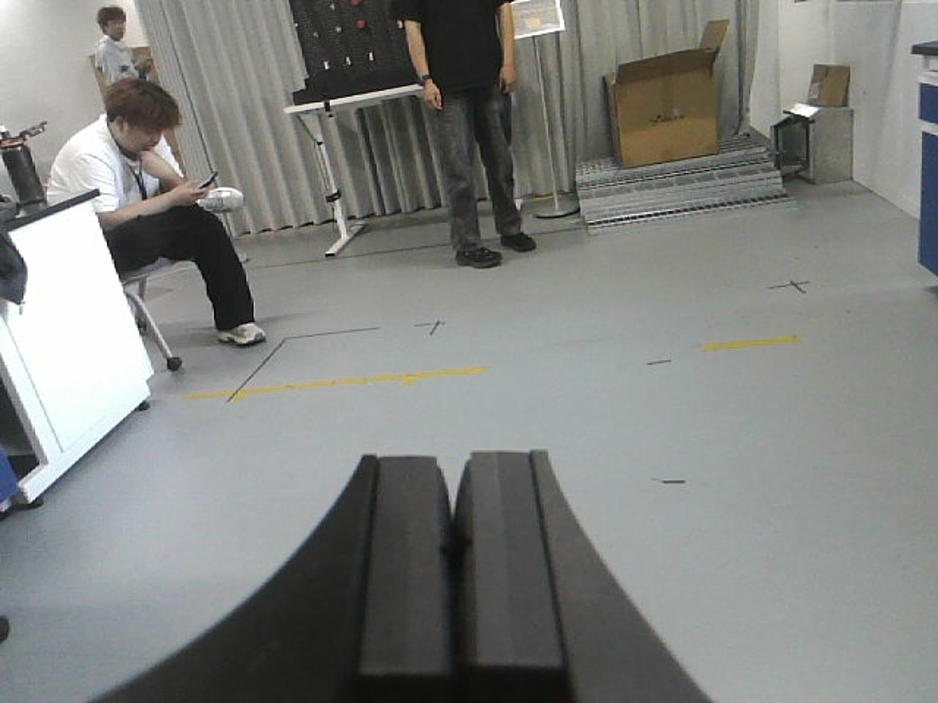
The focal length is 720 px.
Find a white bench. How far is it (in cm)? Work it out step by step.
Location: (59, 336)
Endpoints: (44, 216), (92, 447)
Size in pixels = sqrt((92 - 44)^2 + (447 - 216)^2) = 236 px
Actual size: about 70.6 cm
Distance from the camera = focal length * actual size / size in pixels = 720 * 70.6 / 236 = 215.4 cm
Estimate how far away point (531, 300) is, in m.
2.836
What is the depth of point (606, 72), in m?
4.221
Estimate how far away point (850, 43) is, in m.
3.431
